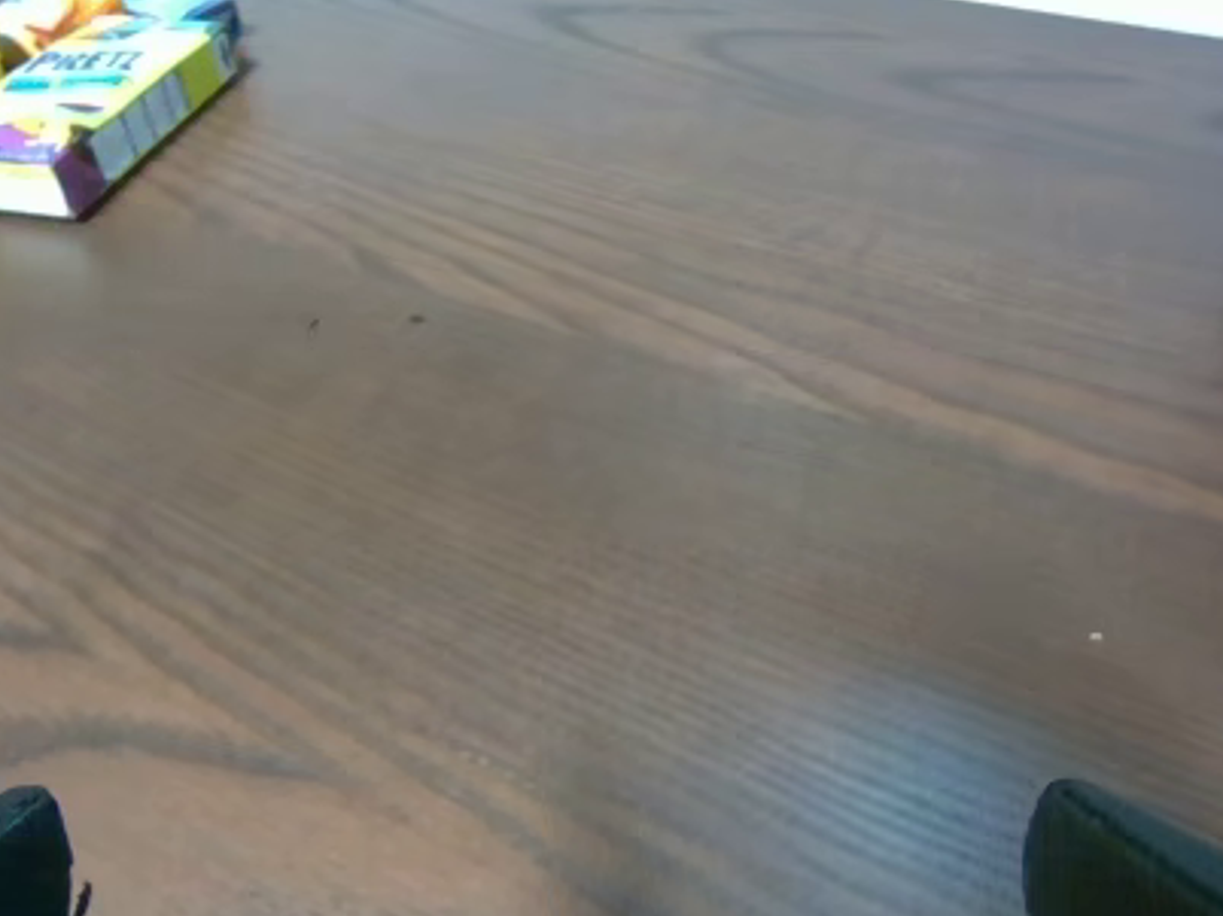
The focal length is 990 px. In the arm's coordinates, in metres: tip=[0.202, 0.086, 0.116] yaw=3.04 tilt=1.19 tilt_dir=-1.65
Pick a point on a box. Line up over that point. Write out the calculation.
Box: pixel (50, 138)
Spot straight below the gripper: below the picture
Error right in the picture ≈ -0.205 m
Error up in the picture ≈ 0.348 m
Picture right, in the arm's axes = (cos(yaw), sin(yaw)) = (cos(3.04), sin(3.04)) = (-0.995, 0.101)
Picture up, in the arm's axes = (-sin(yaw), cos(yaw)) = (-0.101, -0.995)
Move = error right × picture right + error up × picture up = -0.205 × (-0.995, 0.101) + 0.348 × (-0.101, -0.995) = (0.169, -0.367) m
Target = tip + move = (0.202, 0.086) + (0.169, -0.367) = (0.371, -0.281) m
Length of the move = √(0.169² + (-0.367)²) = 0.404 m
Already lined up (within 0.02 m)? 0.404 ≥ 0.02, so no
